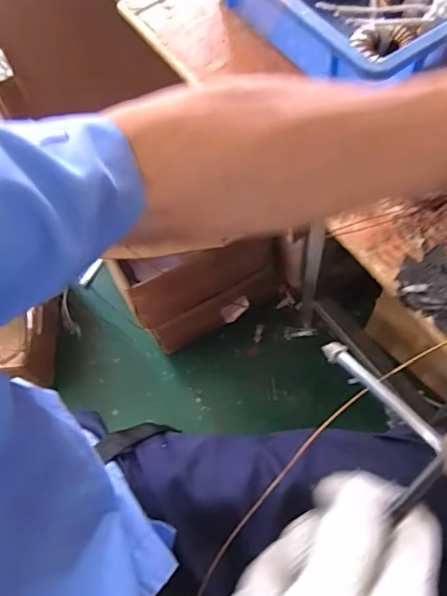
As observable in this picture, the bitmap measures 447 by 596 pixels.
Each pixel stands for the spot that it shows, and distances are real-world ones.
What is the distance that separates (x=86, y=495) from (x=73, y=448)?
3.9cm

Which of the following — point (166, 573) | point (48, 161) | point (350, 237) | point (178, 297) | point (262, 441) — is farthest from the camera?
point (178, 297)

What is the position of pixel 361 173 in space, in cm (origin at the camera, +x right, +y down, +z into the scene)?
(8.0, -7.0, 28.5)

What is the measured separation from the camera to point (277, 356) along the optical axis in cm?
121.1

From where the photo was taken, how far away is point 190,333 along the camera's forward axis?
1.175 metres

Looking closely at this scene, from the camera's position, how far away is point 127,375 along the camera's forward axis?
1.236 metres

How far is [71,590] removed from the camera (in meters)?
0.352

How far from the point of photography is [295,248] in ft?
3.320

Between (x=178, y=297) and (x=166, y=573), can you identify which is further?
(x=178, y=297)

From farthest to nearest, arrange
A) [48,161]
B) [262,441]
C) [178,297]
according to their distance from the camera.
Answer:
[178,297]
[262,441]
[48,161]

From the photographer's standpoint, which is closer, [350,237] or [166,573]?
[166,573]

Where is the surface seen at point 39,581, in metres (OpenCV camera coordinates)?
(-0.119, 0.188, 0.336)

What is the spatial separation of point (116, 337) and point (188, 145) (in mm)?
1033

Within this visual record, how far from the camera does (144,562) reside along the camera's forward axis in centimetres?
41.2

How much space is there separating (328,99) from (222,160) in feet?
0.227

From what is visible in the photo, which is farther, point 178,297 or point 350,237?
point 178,297

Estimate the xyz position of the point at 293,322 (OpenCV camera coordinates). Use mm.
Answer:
(179, 66, 1239)

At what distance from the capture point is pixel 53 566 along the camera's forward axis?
34.6 cm

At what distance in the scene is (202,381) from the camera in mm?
1202

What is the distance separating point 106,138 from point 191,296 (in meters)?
0.783

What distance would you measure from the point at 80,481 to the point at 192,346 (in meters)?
0.872

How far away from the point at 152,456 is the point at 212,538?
0.339ft

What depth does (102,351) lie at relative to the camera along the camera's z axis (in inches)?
49.61
